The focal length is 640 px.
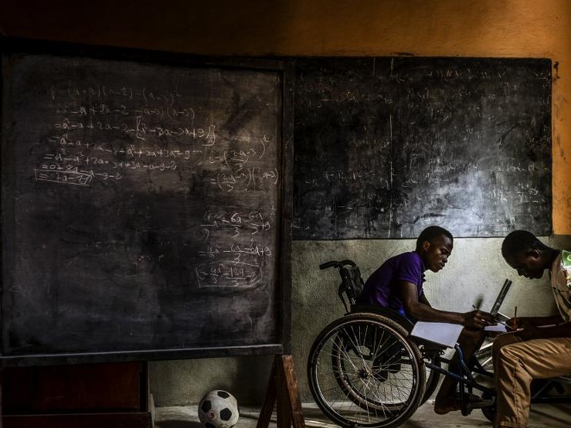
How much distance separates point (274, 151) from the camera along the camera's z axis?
3.07m

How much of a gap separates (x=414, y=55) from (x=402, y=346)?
2.26 metres

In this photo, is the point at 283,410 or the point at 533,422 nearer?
the point at 283,410

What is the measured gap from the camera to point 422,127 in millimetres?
5004

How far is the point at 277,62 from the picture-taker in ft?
9.98

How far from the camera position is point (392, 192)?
494cm

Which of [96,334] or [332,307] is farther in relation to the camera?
[332,307]

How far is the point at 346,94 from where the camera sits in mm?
4928

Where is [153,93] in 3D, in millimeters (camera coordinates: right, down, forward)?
(-590, -540, 2856)

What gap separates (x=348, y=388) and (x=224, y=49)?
259cm

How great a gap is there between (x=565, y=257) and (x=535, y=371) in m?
0.67

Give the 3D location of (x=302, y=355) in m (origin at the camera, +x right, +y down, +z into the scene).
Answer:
(0.12, 1.05, 4.79)

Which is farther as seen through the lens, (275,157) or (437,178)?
(437,178)

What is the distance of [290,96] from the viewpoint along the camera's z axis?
306 cm

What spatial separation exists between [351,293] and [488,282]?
1194 mm

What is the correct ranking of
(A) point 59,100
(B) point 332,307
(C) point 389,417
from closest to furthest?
(A) point 59,100
(C) point 389,417
(B) point 332,307

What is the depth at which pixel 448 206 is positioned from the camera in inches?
197

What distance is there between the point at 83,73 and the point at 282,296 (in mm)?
1360

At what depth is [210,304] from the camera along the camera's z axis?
295 cm

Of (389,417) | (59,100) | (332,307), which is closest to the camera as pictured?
(59,100)

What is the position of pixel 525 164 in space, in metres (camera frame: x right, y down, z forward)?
(1.80, -0.37, 5.12)

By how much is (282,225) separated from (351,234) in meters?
1.89

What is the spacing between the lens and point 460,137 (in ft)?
16.6
